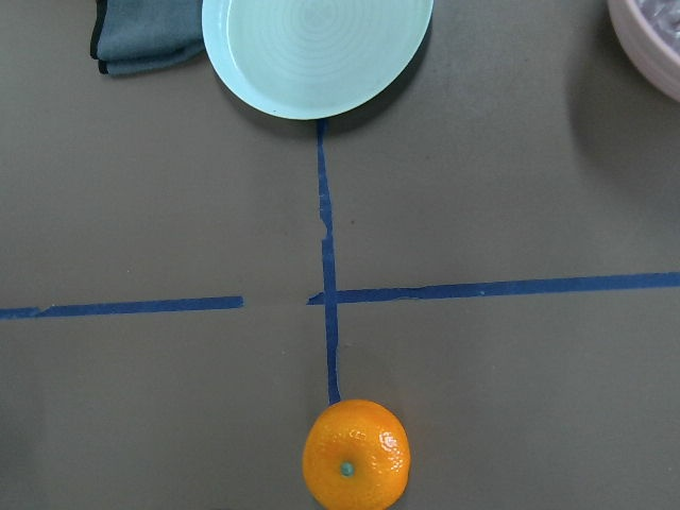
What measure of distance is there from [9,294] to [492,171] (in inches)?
17.22

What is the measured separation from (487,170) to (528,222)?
0.048m

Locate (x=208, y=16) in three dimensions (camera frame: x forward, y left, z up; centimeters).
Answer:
(40.4, 10.9, 19.5)

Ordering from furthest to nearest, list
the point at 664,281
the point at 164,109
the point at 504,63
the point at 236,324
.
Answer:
1. the point at 164,109
2. the point at 236,324
3. the point at 504,63
4. the point at 664,281

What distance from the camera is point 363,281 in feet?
1.243

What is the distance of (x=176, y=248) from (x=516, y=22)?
322 mm

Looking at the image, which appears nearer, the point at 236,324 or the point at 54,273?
the point at 236,324

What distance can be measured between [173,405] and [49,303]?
15.1cm

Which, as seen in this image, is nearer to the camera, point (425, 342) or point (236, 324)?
point (425, 342)

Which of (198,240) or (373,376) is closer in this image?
(373,376)

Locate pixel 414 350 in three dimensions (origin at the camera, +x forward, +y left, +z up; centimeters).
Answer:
(36.7, -5.5, -7.2)

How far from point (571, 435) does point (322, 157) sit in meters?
0.272

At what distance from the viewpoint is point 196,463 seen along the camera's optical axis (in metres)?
0.401

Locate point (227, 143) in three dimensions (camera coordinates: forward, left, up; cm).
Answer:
(41.2, 9.5, 9.2)

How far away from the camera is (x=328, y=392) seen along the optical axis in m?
0.380

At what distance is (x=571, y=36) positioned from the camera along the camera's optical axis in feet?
1.169

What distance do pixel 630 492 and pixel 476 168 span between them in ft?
0.809

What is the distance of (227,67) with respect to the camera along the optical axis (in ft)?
1.321

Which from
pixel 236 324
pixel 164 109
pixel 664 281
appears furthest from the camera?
pixel 164 109

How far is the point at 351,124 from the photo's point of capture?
389 mm

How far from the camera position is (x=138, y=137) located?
431 millimetres

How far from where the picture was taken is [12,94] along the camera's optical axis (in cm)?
46.4

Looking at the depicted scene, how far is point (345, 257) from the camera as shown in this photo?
0.383 metres
